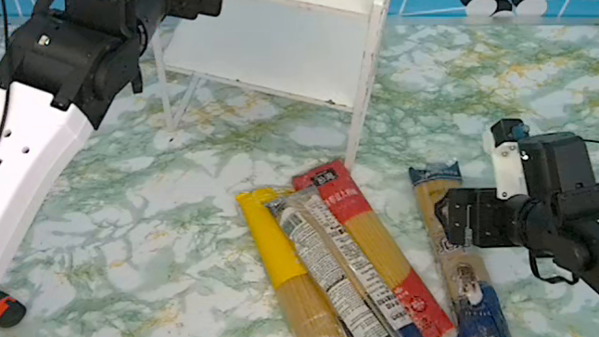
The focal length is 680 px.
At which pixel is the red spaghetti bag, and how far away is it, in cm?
(329, 182), 97.8 cm
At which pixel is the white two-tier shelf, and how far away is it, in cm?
(299, 10), 78.8 cm
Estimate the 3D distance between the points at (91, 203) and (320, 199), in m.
0.335
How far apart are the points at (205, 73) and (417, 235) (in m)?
0.375
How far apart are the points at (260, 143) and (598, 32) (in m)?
0.642
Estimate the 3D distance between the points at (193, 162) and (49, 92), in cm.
58.2
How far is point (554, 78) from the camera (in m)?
1.146
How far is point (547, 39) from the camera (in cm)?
119.9
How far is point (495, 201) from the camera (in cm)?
78.4
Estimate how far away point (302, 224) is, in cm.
91.2
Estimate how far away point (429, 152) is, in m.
1.052
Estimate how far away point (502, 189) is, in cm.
78.3
